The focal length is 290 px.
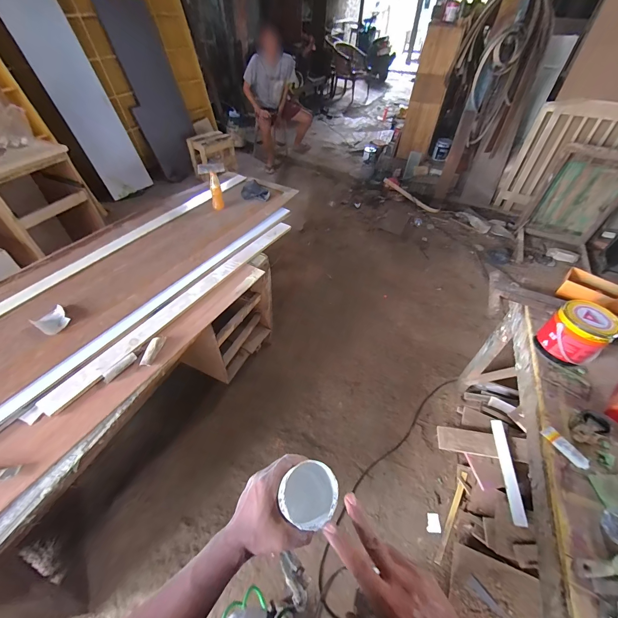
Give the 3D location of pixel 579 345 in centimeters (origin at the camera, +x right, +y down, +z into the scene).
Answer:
(81.4, 11.0, 87.5)

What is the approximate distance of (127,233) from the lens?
1330 mm

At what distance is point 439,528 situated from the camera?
1255 millimetres

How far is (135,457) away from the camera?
1353mm

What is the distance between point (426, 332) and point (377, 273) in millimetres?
740

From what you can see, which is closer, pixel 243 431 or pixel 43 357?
pixel 43 357

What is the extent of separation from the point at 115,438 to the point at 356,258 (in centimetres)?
215.1

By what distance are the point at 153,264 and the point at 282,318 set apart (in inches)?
36.72

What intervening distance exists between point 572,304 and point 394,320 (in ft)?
4.010

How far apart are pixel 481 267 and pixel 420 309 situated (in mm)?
786

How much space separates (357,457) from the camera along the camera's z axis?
149.8 centimetres

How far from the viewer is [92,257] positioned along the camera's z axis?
121.0 cm

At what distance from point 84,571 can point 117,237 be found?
4.383ft

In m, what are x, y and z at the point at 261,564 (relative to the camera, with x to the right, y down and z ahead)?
(-0.191, 1.034, 1.175)

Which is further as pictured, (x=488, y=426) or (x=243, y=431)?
(x=243, y=431)

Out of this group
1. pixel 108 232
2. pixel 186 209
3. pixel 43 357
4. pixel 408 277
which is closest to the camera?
pixel 43 357

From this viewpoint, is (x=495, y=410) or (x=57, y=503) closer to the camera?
(x=57, y=503)

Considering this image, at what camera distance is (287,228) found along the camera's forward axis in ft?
4.859

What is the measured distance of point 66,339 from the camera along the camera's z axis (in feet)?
3.133

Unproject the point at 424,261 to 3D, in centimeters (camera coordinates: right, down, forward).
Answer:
(102.8, -42.1, 258.8)

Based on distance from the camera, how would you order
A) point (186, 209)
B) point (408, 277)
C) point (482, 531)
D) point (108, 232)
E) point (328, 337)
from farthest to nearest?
1. point (408, 277)
2. point (328, 337)
3. point (186, 209)
4. point (108, 232)
5. point (482, 531)

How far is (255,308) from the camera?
1602mm

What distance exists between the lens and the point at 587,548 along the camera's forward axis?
0.618m
